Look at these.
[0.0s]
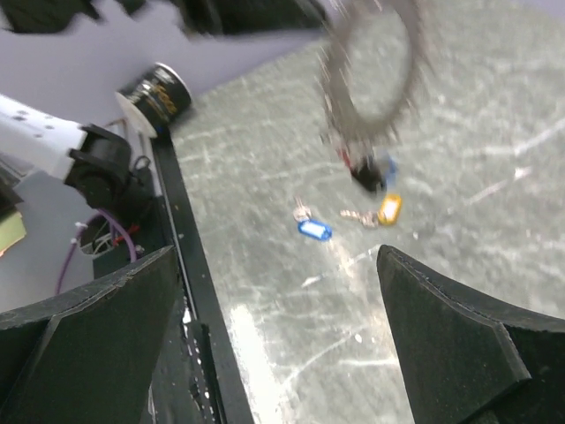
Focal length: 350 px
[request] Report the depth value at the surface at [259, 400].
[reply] Close to 35.7 centimetres.
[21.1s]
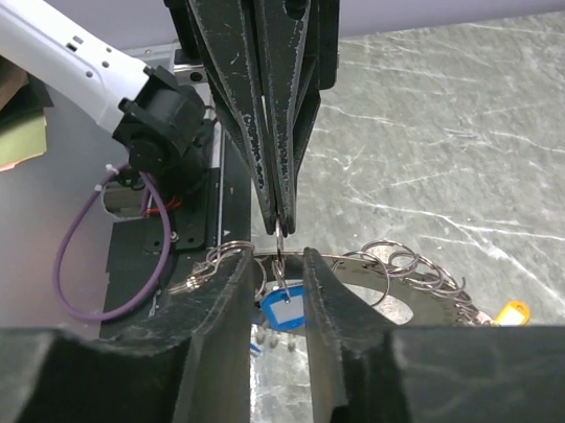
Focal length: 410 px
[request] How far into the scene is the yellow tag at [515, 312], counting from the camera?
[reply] The yellow tag at [515, 312] sits about 38.6 centimetres away.
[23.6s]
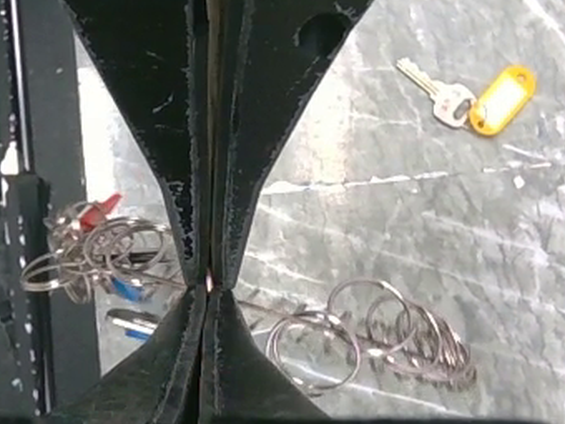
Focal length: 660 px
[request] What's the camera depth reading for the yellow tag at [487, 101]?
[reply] About 39.4 centimetres.
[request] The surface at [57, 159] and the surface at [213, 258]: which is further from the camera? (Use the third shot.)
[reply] The surface at [57, 159] is the more distant one.
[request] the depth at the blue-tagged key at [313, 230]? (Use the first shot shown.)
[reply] It's about 46.2 centimetres away.
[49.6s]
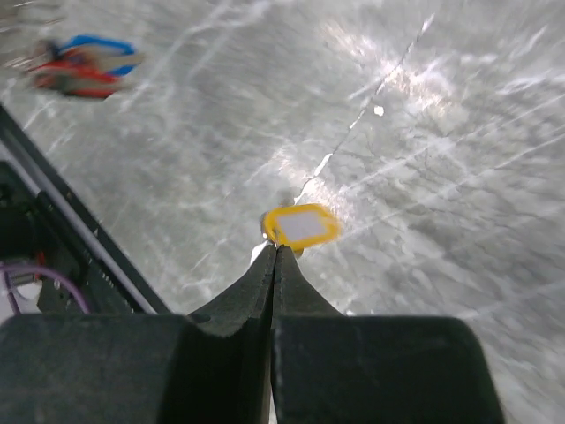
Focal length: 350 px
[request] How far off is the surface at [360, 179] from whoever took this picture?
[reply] The depth is 23.6 centimetres.
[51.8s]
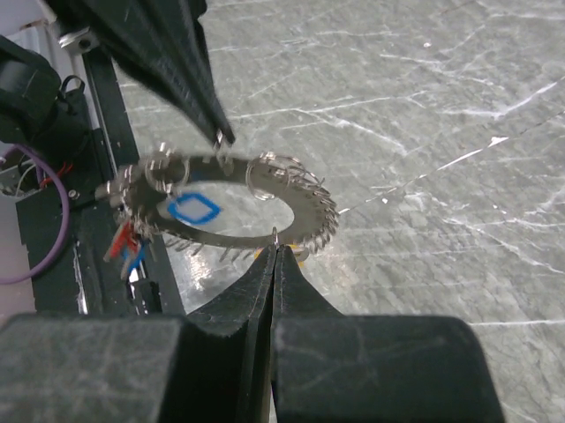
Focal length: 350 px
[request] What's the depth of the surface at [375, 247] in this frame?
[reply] Estimated at 38.2 centimetres.
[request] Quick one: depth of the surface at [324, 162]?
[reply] Looks like 43.1 centimetres.
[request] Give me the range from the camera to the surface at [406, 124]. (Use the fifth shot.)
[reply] Depth: 44.2 centimetres.
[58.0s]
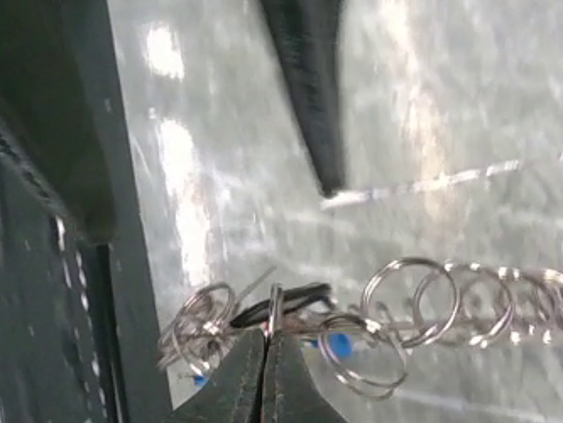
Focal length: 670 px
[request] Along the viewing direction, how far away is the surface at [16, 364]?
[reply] 37.5 centimetres or so.
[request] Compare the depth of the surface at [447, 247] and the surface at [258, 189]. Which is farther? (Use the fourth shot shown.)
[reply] I'd go with the surface at [258, 189].
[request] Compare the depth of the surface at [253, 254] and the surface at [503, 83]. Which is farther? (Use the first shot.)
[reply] The farther one is the surface at [503, 83].
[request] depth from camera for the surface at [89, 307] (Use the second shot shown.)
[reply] It's roughly 44.6 centimetres from the lens.
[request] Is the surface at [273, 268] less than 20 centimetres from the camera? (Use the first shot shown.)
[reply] No.
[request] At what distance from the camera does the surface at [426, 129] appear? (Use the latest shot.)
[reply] Its depth is about 37.2 centimetres.
